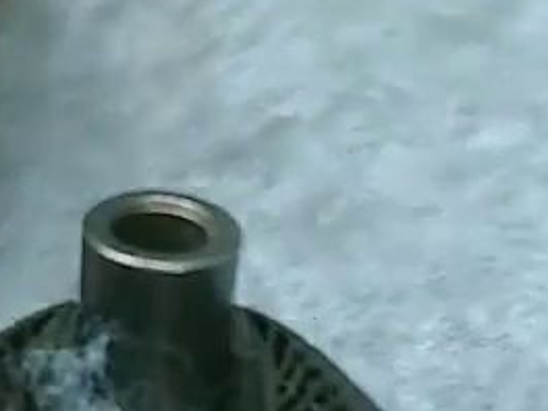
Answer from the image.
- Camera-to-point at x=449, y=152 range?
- 0.169 meters
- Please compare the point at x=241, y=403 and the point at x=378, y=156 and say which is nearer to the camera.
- the point at x=241, y=403
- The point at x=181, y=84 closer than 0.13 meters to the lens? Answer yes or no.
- no
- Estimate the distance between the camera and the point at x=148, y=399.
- 0.107 meters
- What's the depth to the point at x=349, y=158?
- 0.172 meters
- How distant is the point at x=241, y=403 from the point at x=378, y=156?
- 0.071 meters
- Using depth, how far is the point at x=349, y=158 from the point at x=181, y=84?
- 0.035 meters
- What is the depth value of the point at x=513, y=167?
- 0.168 meters
